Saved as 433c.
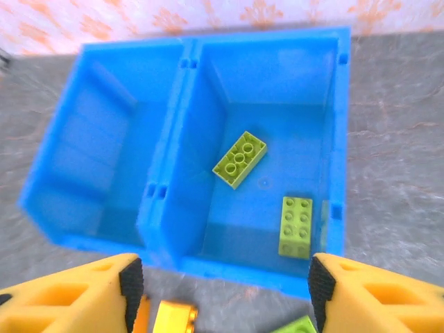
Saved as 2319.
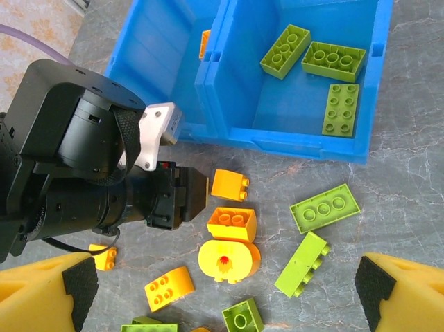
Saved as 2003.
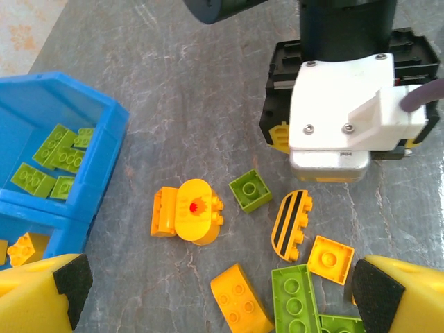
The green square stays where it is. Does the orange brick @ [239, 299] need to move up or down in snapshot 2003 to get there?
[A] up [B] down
A
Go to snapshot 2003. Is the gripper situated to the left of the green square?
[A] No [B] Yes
B
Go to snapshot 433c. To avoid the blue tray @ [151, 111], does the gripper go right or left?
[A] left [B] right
B
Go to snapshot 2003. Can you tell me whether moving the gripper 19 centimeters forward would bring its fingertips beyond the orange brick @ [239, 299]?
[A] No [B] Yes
B
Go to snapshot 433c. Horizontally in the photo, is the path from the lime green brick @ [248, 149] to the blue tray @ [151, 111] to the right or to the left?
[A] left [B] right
A
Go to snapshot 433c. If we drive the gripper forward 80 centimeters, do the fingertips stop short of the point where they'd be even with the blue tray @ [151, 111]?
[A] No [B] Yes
A
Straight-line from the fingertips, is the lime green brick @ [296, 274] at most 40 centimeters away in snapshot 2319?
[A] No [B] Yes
B
